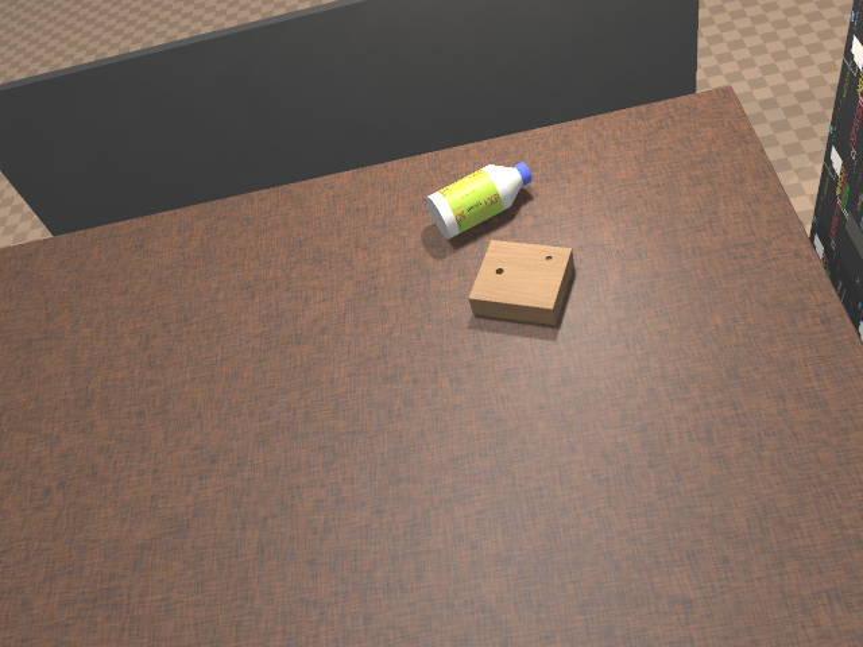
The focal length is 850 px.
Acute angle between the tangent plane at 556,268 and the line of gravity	89°
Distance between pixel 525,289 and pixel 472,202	0.155 meters
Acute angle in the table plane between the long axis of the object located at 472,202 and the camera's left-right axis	27°
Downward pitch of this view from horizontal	50°
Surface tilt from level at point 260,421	0°
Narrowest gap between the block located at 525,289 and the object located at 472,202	0.048 meters
